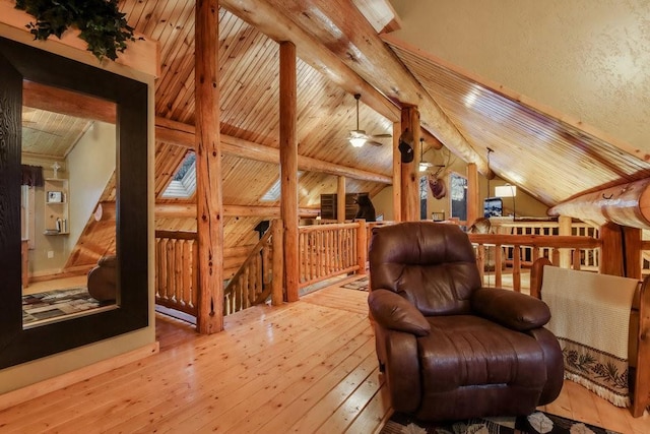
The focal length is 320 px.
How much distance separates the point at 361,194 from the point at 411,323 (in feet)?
23.8

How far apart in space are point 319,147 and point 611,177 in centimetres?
597

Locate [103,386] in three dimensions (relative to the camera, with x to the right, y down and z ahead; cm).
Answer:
(-137, 105, 196)

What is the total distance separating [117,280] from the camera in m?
2.29

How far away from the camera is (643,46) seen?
1398mm

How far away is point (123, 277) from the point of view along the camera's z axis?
7.46ft

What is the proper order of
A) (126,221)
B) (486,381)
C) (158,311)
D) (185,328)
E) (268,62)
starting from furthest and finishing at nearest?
1. (268,62)
2. (158,311)
3. (185,328)
4. (126,221)
5. (486,381)

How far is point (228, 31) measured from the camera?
3.95 meters

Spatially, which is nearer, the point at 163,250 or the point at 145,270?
the point at 145,270

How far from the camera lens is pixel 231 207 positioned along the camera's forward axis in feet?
23.2

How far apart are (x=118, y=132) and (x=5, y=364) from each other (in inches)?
60.1

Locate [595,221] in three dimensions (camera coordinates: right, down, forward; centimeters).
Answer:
(215, 3, 252)

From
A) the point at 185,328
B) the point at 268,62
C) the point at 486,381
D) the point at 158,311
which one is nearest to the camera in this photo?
the point at 486,381

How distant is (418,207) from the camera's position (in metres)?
4.32

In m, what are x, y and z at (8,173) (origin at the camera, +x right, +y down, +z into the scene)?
(-1.77, -0.24, 1.77)

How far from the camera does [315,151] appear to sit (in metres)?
7.55

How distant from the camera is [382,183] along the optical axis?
11.5 metres

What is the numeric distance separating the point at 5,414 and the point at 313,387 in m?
1.65

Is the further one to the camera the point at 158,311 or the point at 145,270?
the point at 158,311

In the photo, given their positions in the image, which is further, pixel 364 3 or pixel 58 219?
pixel 58 219

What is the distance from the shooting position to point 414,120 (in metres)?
4.19

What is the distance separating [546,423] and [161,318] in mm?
3225

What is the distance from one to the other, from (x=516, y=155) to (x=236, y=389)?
435 cm
